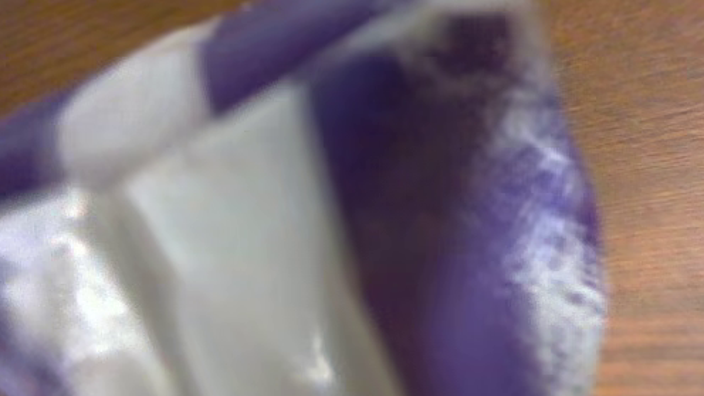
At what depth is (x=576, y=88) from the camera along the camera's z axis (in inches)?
6.08

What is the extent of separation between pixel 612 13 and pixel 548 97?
31mm

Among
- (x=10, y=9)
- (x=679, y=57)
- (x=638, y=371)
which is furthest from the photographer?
(x=10, y=9)

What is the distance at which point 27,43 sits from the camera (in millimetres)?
230

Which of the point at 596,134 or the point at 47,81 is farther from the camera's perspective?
the point at 47,81

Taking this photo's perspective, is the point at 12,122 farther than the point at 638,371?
Yes

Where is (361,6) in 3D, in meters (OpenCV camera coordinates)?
(0.004, -0.070, 0.173)

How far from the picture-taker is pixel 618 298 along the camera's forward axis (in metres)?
0.17

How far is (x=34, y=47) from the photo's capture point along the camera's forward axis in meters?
0.23

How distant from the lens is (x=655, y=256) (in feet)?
0.52

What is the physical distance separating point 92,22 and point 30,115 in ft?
0.21

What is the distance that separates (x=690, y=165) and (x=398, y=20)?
112 millimetres

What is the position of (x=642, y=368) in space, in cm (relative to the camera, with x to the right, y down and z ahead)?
(11.2, 6.6, 16.9)

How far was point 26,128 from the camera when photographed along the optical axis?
244 millimetres

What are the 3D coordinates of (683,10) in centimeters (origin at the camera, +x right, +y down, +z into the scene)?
(10.2, -5.8, 13.9)

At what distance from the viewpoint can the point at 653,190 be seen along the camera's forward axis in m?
0.15

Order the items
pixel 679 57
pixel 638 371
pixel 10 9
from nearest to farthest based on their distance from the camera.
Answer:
pixel 679 57
pixel 638 371
pixel 10 9

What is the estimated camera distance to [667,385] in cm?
16.7

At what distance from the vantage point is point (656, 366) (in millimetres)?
167

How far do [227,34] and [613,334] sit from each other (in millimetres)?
194

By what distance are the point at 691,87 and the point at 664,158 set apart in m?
0.02

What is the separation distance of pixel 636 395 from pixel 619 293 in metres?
0.04

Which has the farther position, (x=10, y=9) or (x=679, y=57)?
(x=10, y=9)
